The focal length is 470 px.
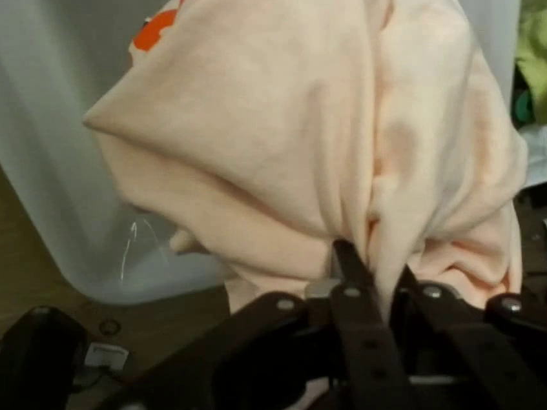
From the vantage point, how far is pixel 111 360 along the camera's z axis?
813mm

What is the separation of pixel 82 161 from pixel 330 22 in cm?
20.6

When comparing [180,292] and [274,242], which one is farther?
[180,292]

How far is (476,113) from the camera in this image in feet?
0.559

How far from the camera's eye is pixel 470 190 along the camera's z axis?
0.539 ft

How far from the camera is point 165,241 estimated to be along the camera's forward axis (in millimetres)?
327

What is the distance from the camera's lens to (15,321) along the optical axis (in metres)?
0.736

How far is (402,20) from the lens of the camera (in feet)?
0.512

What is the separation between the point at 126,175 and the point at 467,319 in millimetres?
115

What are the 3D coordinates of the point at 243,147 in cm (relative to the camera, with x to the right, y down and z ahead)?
(-0.9, -1.8, 15.1)

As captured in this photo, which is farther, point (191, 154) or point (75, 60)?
point (75, 60)

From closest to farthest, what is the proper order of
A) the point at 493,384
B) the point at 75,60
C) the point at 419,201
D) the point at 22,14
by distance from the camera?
the point at 493,384
the point at 419,201
the point at 22,14
the point at 75,60

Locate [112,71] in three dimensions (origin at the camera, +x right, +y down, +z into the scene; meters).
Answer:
(-0.107, -0.088, 0.316)

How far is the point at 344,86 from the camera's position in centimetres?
15.1

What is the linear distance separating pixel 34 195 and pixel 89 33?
114 millimetres

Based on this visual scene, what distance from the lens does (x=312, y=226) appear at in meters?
0.159

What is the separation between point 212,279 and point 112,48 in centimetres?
16.3

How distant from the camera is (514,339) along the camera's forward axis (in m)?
0.113

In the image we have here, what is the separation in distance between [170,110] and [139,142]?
15mm

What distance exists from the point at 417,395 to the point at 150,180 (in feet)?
0.361

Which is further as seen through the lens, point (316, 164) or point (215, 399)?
point (316, 164)

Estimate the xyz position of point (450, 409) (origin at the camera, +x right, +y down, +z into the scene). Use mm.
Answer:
(33, 38, 87)

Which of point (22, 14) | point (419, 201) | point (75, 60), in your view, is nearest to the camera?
point (419, 201)
